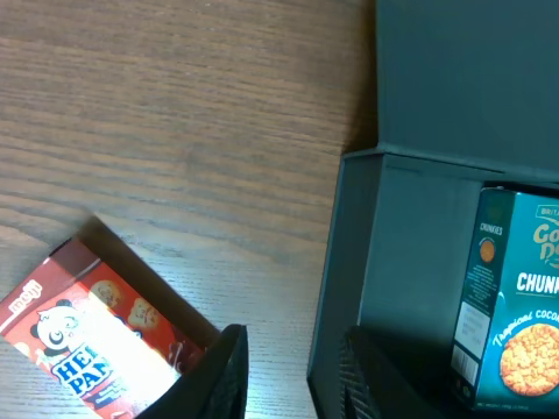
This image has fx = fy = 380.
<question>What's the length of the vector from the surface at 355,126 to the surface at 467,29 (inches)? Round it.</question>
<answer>4 inches</answer>
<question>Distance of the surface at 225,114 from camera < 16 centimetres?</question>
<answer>Nope</answer>
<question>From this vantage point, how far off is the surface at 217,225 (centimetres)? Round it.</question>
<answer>28 centimetres</answer>
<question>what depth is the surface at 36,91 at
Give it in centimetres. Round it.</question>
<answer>26 centimetres</answer>
